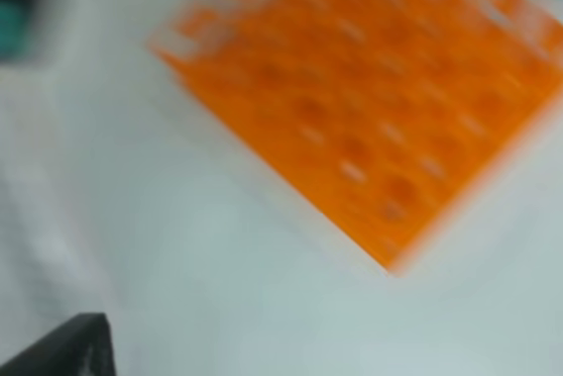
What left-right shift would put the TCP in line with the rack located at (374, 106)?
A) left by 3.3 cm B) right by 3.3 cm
B) right by 3.3 cm
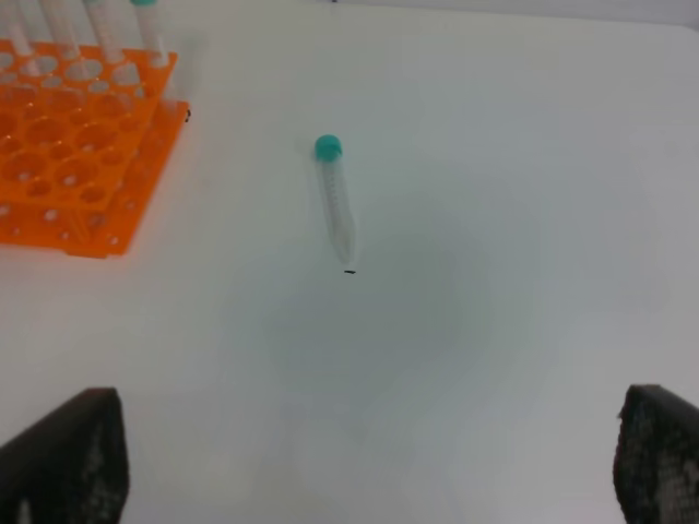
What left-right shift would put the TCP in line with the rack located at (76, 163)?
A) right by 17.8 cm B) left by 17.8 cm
B) left by 17.8 cm
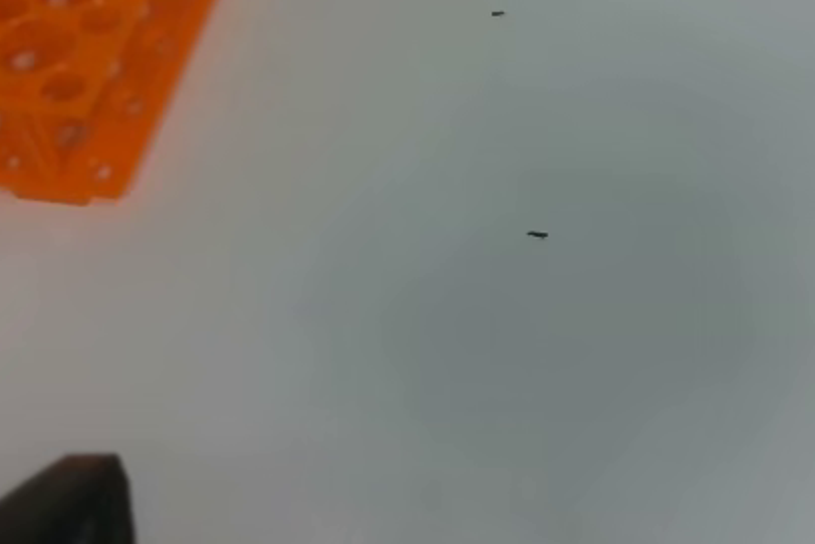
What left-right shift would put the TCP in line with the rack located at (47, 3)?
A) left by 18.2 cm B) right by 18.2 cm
A) left by 18.2 cm
